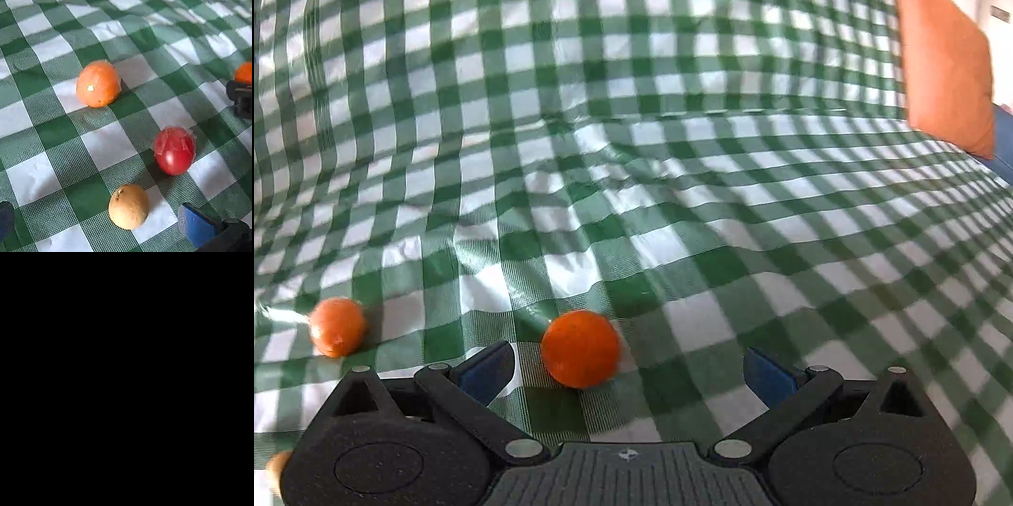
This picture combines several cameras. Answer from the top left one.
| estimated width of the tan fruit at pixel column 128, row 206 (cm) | 2.6 |
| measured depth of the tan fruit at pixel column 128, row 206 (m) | 0.146 |
